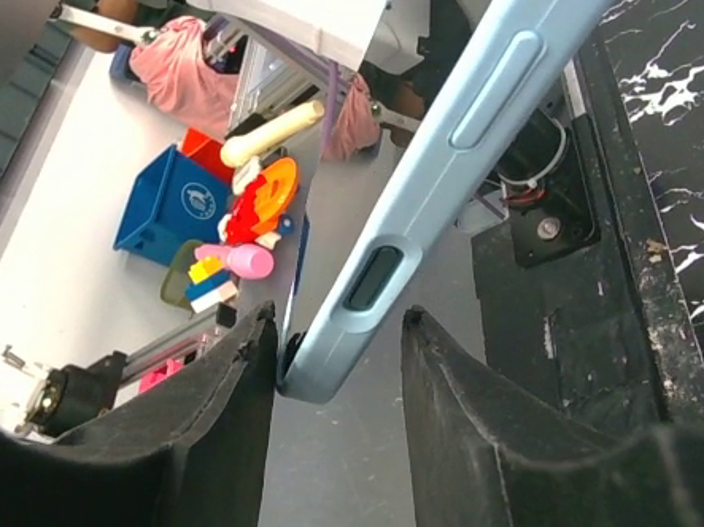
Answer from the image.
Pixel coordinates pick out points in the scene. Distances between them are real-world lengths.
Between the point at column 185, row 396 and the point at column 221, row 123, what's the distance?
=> approx. 140.0 centimetres
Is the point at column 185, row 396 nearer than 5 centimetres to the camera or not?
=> no
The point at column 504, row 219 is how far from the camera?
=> approx. 53.6 centimetres
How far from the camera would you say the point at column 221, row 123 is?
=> approx. 142.0 centimetres
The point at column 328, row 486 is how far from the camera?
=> approx. 55.9 centimetres
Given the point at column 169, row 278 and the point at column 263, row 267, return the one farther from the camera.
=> the point at column 169, row 278
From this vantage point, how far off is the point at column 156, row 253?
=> approx. 243.2 centimetres
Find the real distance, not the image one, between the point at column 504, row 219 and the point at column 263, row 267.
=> approx. 35.3 centimetres
